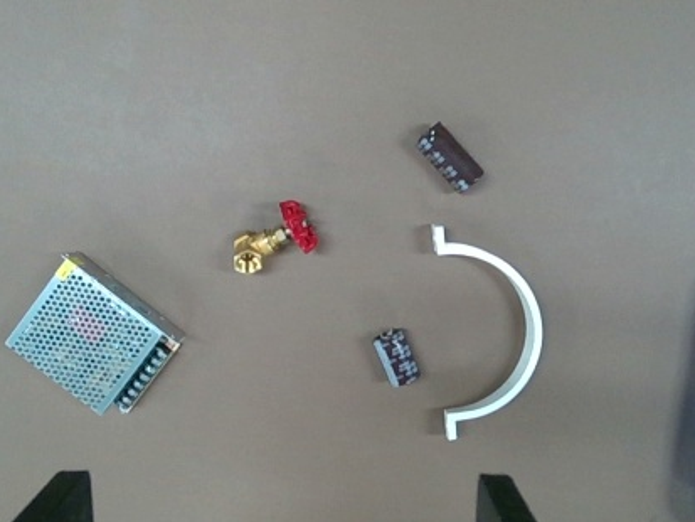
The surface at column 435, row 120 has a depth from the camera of 0.598 m.
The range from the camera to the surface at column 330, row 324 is 0.614 m.
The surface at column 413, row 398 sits 0.623 m from the camera.
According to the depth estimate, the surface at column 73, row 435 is 0.620 m from the camera.
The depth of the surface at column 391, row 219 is 0.606 m.
